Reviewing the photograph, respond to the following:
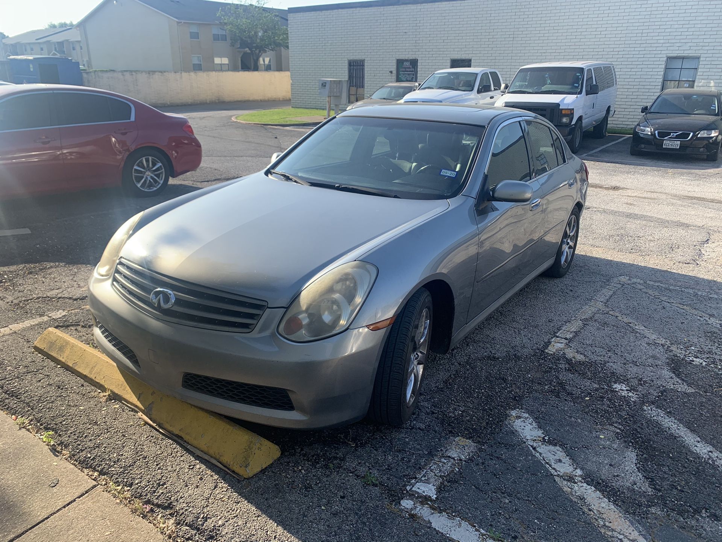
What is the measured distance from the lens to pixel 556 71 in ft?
49.9

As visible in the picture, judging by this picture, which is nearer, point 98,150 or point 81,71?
point 98,150

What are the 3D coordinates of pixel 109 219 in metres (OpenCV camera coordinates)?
(-3.08, -0.63, 6.95)

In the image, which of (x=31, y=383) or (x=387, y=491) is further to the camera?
(x=31, y=383)

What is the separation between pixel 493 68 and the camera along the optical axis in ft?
75.0

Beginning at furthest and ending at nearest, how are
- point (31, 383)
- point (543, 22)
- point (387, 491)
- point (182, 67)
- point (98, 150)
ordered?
point (182, 67) > point (543, 22) > point (98, 150) > point (31, 383) > point (387, 491)

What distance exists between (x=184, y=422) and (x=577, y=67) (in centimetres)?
1500

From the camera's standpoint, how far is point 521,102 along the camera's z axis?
14.3 metres

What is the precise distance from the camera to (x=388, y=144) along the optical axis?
13.7 ft

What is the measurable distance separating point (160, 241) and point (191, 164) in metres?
5.80

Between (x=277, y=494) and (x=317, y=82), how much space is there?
27227 millimetres

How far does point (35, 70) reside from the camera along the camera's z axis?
25.9 m

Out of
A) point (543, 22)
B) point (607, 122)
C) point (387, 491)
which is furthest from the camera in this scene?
point (543, 22)

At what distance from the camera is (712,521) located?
102 inches

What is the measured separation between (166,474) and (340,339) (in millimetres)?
1078

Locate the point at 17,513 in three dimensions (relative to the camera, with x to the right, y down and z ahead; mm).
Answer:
(-1496, 1057, 2469)

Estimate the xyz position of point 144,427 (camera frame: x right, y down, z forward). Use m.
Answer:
(-1.17, 0.84, 3.06)

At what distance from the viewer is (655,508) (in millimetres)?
2656

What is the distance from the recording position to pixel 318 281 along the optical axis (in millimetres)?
2715

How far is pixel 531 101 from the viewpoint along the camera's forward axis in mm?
14289

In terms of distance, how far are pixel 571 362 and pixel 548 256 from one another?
146 cm

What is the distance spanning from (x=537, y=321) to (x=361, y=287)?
8.33 feet

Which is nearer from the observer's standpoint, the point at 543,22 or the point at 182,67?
the point at 543,22
